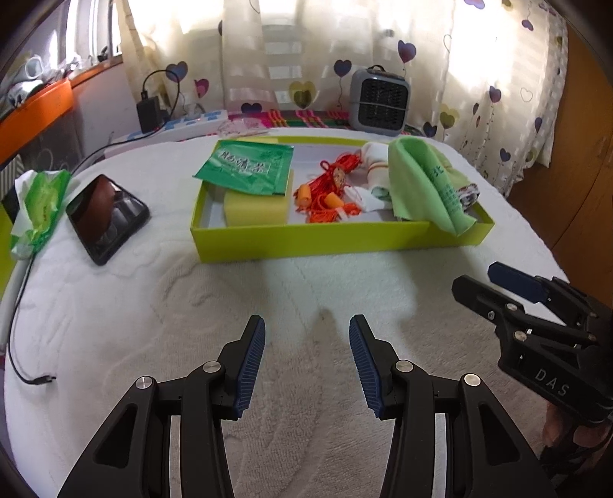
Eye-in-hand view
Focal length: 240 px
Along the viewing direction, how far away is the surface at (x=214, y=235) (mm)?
142 mm

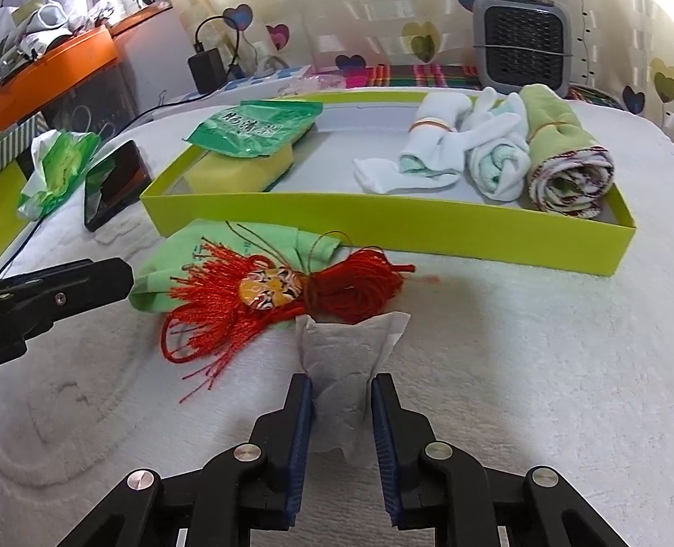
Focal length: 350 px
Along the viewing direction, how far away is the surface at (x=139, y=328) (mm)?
171 mm

